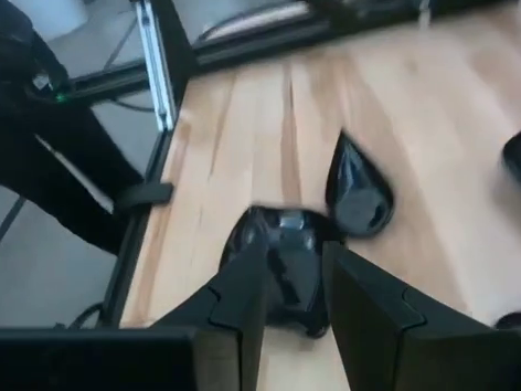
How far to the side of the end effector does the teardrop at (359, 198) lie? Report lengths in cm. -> Right by 6.3 cm
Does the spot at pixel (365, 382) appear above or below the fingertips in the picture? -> Below
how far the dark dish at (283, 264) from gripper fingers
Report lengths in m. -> 0.128 m
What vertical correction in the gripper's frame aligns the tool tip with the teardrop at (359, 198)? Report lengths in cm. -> Down by 4.2 cm
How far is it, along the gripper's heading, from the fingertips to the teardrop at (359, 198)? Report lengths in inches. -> 6.1 in
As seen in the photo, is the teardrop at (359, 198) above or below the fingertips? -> Above
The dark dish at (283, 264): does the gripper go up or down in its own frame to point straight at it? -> Down
